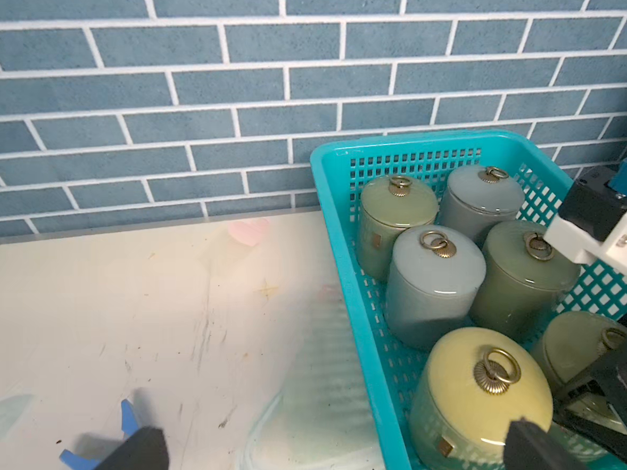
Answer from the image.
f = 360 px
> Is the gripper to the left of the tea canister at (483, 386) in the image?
Yes
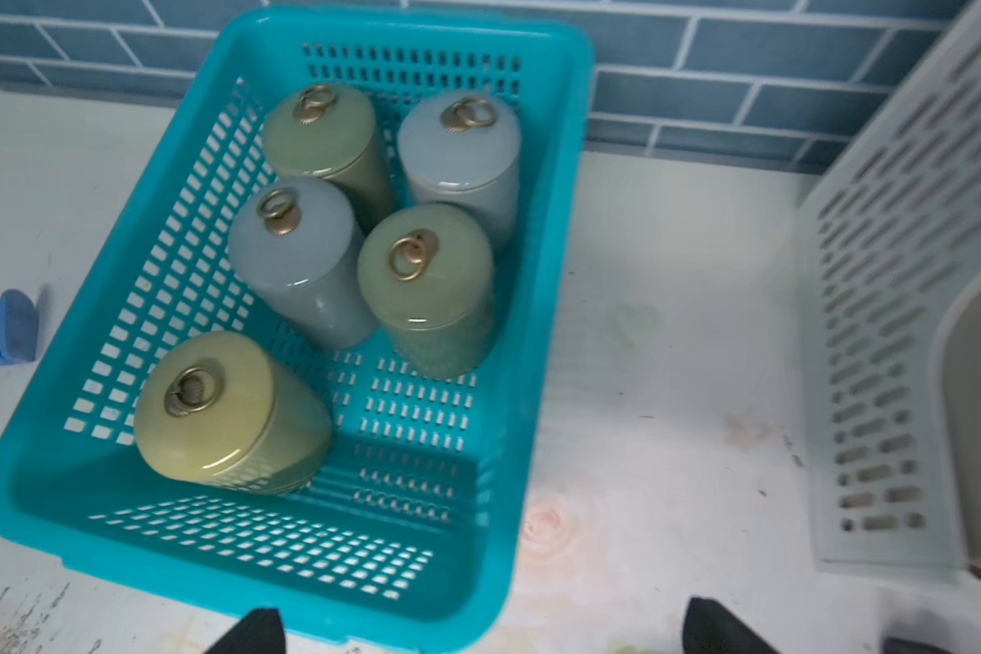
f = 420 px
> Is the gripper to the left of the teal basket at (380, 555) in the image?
No
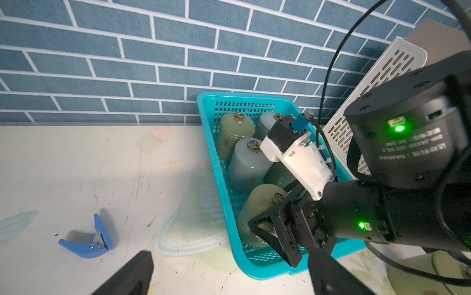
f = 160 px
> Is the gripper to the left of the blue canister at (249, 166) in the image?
Yes
